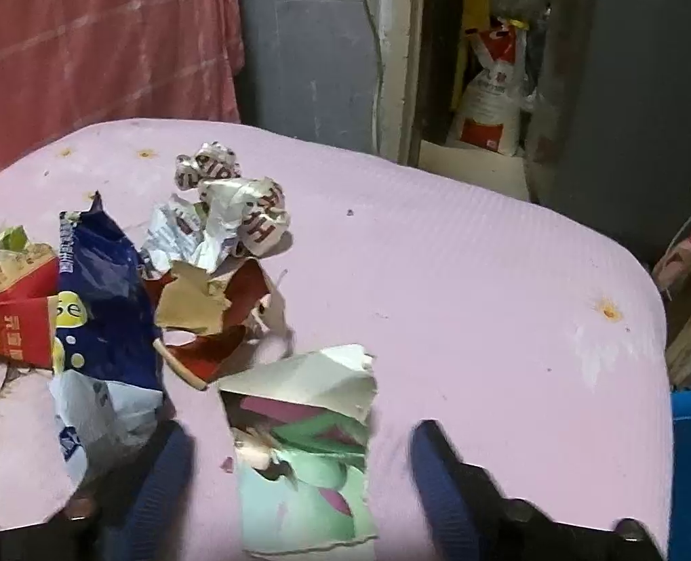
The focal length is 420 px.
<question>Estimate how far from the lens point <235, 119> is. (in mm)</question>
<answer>575 millimetres</answer>
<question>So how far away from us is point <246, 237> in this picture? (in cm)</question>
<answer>17.2 centimetres</answer>
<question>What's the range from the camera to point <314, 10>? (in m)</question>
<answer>0.537 metres</answer>
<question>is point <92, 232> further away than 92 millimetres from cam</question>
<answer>yes</answer>
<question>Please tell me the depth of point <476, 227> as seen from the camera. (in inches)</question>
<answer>7.8 inches</answer>
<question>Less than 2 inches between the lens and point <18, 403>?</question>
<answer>no</answer>
